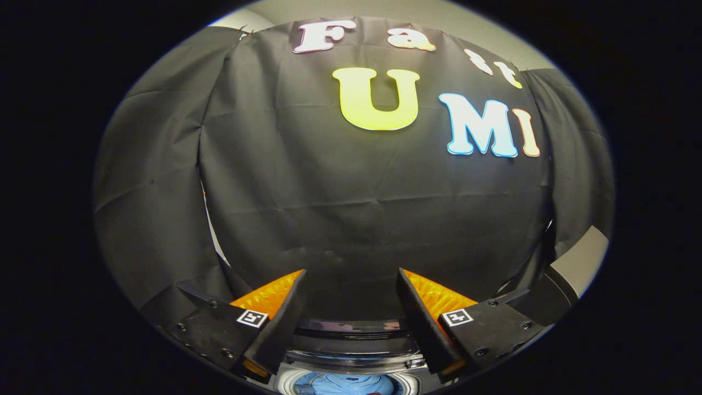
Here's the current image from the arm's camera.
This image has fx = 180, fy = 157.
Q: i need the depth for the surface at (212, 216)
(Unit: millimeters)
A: It's roughly 443 millimeters from the lens.
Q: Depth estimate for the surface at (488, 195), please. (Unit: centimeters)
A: Estimated at 59.6 centimeters.
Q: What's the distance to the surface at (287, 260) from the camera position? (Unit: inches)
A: I'd say 22.6 inches.
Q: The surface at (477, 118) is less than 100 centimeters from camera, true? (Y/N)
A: Y
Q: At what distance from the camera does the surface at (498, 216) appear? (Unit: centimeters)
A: Close to 61.2 centimeters.
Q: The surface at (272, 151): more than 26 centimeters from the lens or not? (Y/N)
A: Y
